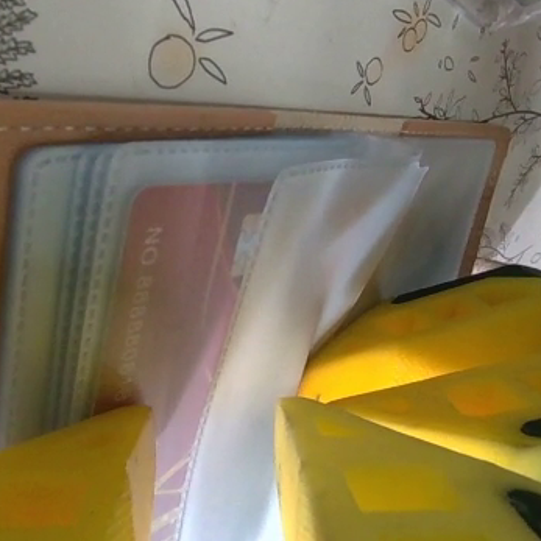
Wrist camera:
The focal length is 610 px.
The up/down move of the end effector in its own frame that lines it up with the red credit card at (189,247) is 2.8 centimetres up.
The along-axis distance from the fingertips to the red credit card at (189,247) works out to 0.8 centimetres.
